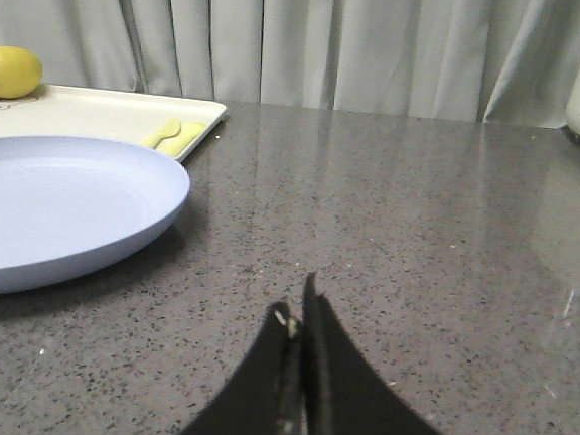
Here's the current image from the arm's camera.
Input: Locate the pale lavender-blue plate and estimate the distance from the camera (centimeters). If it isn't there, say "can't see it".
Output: x=57, y=209, 37 cm
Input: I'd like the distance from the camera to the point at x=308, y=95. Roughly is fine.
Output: about 75 cm
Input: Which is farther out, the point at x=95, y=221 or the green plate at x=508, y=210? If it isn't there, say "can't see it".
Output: can't see it
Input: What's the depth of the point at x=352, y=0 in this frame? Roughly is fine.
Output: about 67 cm
